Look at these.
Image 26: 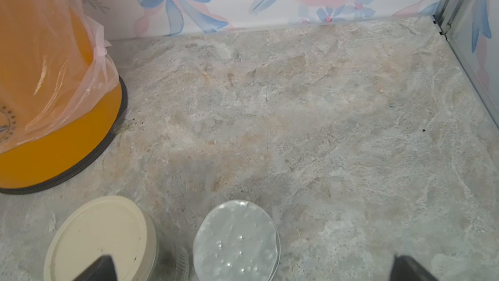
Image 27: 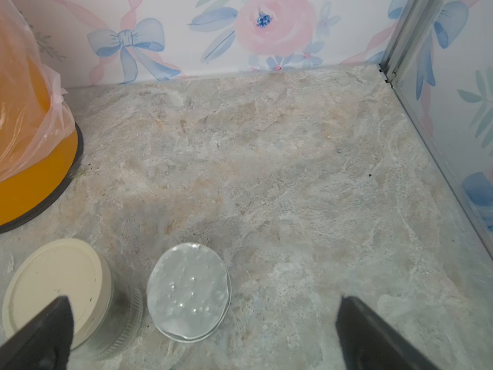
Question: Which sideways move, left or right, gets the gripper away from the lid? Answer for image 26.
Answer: Right.

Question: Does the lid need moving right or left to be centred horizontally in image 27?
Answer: Right.

